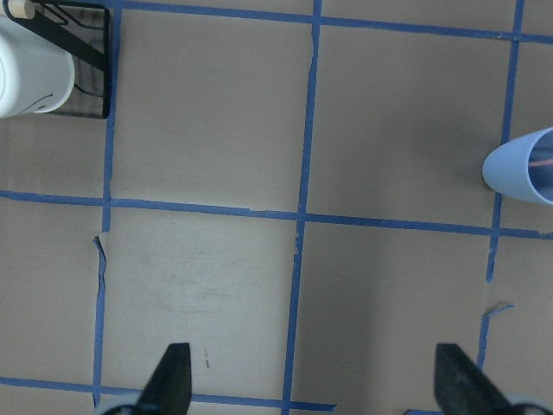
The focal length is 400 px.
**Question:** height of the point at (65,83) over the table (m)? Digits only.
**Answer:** 0.085

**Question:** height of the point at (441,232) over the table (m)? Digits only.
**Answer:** 0.000

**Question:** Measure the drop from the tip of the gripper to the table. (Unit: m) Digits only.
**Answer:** 0.339

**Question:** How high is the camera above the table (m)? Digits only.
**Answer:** 0.496

